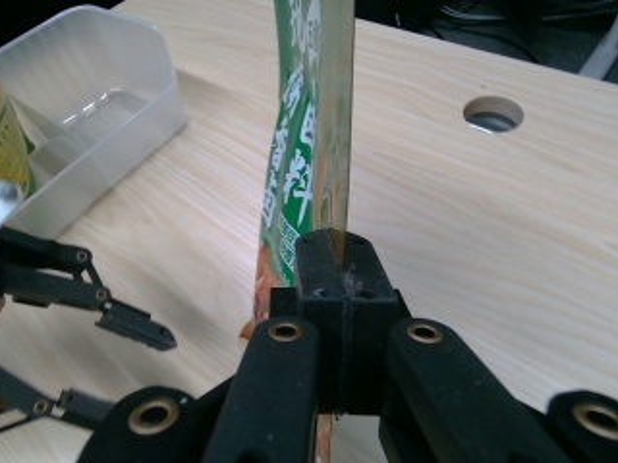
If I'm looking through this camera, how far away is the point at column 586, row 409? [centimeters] 6
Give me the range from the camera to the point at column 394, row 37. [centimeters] 46
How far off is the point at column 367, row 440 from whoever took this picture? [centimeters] 23
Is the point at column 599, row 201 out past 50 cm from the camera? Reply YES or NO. NO
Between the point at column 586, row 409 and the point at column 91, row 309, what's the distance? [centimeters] 21
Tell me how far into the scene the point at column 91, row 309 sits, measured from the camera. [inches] 8
